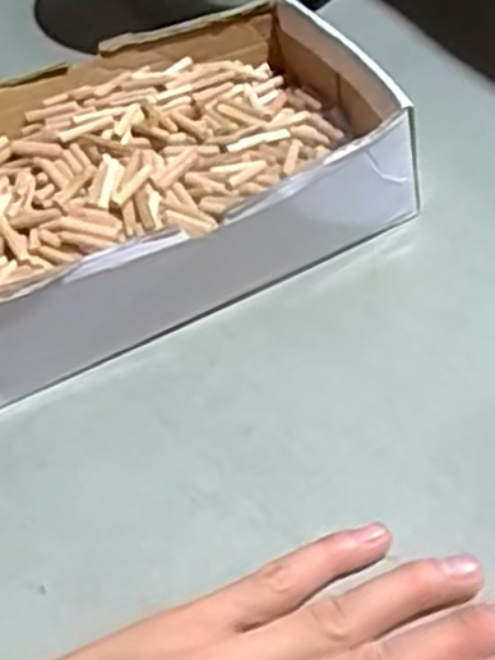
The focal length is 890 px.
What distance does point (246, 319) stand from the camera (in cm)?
43.8

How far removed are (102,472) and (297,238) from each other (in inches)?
5.42

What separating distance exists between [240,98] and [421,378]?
0.214 m

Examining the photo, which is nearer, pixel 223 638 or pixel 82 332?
pixel 223 638

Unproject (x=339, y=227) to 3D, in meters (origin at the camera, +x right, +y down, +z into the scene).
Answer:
(0.046, -0.051, 0.440)

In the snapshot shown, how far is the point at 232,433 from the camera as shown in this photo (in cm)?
38.9

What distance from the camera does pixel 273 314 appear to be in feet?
1.433

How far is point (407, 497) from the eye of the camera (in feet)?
1.162

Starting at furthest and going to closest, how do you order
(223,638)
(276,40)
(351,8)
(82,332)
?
1. (351,8)
2. (276,40)
3. (82,332)
4. (223,638)

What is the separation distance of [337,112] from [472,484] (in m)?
0.241

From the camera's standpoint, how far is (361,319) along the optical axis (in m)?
0.423

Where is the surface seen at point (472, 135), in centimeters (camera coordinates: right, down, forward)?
(13.1, -11.2, 49.8)

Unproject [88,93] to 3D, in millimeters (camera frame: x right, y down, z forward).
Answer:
(-92, -138, 519)

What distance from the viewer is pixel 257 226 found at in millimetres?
405

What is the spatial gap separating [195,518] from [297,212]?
0.464ft

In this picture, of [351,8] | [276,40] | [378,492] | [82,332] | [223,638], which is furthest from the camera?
[351,8]

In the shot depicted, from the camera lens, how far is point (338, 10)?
633mm

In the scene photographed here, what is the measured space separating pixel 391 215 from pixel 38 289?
17.9 centimetres

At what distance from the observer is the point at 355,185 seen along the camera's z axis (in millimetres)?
424

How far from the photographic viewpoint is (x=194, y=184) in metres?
0.465

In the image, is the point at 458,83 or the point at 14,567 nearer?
the point at 14,567

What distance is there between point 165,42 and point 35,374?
0.223 meters

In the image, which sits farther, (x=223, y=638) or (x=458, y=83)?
(x=458, y=83)
